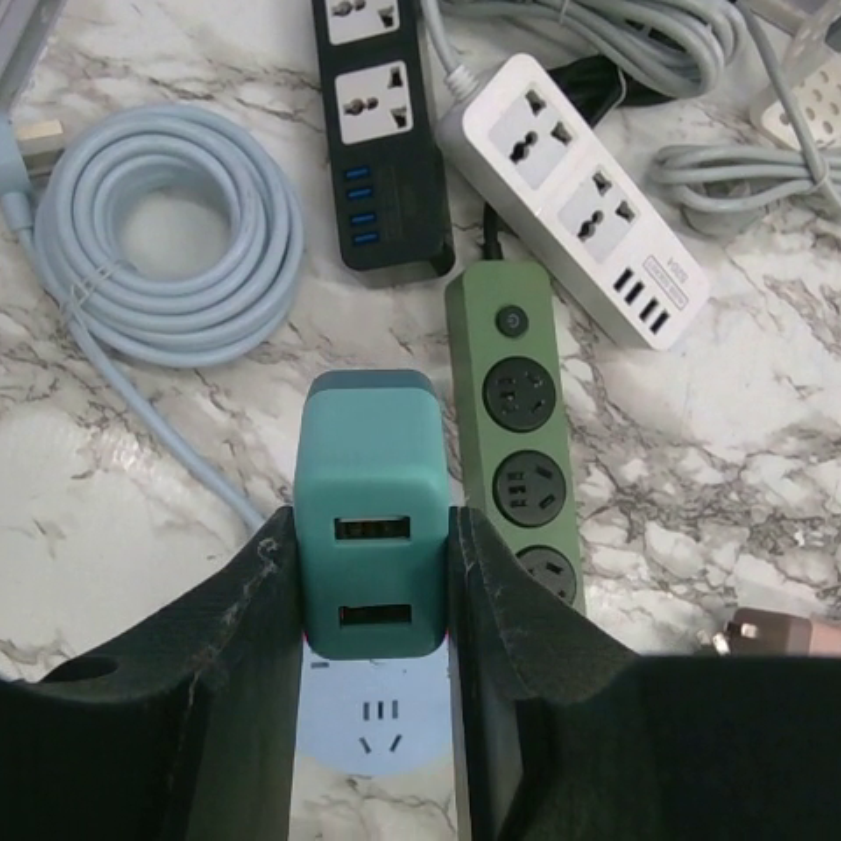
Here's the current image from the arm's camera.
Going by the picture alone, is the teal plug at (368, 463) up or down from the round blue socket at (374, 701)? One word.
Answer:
up
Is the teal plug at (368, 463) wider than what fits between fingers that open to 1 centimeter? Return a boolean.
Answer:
true
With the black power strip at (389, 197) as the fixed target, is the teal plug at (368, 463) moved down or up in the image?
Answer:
up
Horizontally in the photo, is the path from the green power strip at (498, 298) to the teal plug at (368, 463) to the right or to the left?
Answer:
left
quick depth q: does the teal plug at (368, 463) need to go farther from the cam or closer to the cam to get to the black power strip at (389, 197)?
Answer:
farther
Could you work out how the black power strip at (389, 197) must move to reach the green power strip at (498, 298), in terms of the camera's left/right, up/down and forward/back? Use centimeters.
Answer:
5.1 centimeters right; 4.2 centimeters down; 2.2 centimeters forward
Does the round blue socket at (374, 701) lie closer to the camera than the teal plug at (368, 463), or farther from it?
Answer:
farther
